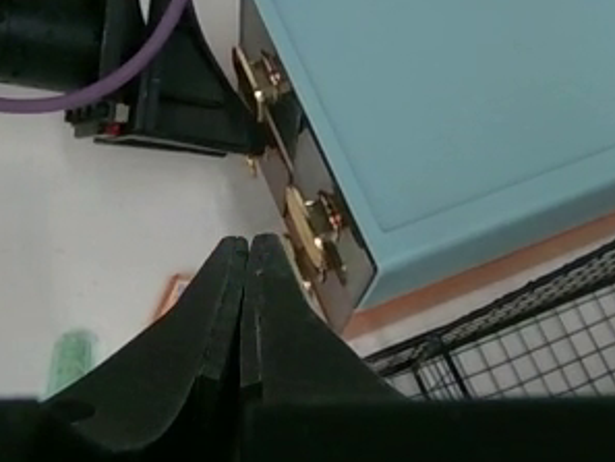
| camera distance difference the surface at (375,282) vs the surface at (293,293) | 241 mm |
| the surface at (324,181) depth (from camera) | 373 mm |
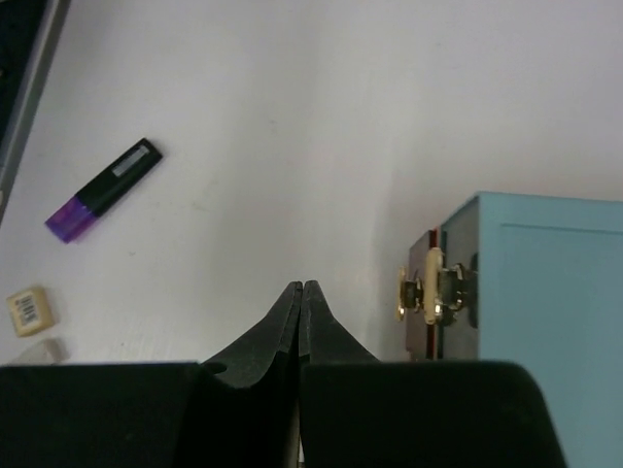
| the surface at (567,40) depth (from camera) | 356 mm |
